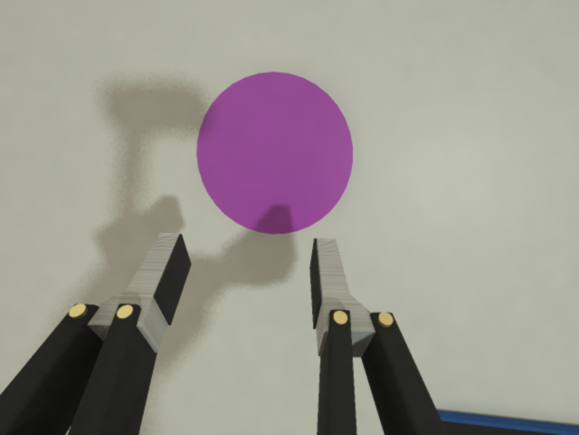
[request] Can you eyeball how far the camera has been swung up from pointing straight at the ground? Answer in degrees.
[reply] approximately 15 deg
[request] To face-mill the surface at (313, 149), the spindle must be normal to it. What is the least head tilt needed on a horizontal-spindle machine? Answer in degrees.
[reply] approximately 90 deg
